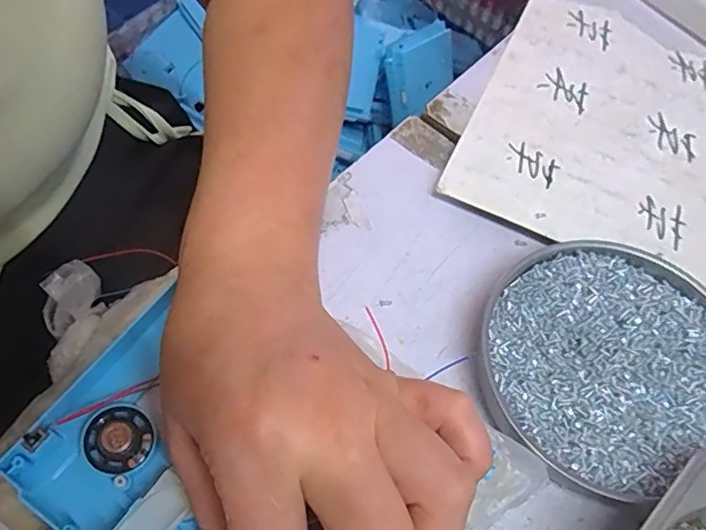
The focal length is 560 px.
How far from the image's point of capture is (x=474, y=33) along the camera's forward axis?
49.07 inches

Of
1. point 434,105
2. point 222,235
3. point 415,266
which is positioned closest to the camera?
point 222,235

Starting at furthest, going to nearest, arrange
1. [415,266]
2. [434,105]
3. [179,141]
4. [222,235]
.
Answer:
1. [179,141]
2. [434,105]
3. [415,266]
4. [222,235]

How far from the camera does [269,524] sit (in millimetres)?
153

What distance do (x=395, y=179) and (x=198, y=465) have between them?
23.3 centimetres

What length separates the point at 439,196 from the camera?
0.360 meters

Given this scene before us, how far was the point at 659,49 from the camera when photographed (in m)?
0.455

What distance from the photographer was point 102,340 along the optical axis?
0.787 feet

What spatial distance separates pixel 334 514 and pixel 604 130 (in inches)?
13.39

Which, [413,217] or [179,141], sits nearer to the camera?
[413,217]

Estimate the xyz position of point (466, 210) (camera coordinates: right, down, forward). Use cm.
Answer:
(6.8, -3.2, 35.9)

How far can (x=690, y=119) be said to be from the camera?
1.377ft

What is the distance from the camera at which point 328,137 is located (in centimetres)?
27.2

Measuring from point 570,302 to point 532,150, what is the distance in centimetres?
11.2

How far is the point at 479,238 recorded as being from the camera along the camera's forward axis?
13.87 inches

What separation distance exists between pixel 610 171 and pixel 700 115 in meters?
0.097

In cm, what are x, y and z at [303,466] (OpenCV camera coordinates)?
(-1.5, 5.9, 15.6)

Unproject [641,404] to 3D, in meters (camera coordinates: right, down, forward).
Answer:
(0.143, 0.071, 0.289)

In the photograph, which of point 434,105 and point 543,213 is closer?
point 543,213

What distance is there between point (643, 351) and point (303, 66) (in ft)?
0.738

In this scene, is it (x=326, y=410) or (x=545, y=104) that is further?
(x=545, y=104)

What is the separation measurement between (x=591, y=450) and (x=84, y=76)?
29.5cm

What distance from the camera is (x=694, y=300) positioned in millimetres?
321
